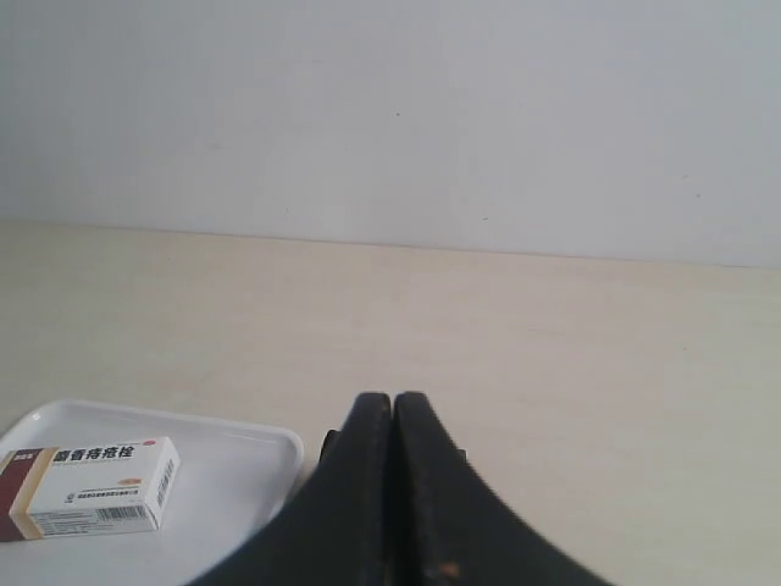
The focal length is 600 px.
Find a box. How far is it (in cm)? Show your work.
Pixel: (92, 487)
Edge pixels: (85, 446), (92, 535)
Span in pixels = √((92 − 85)² + (535 − 446)²) = 89 px
Real span ≈ 6.3 cm
Distance = focal length × real span / span in pixels = 600 × 6.3 / 89 = 42.5 cm
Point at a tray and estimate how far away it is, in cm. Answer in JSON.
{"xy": [238, 469], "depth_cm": 46.5}
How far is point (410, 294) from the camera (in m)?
0.64
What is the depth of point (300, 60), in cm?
62.6
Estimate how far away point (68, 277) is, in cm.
73.7
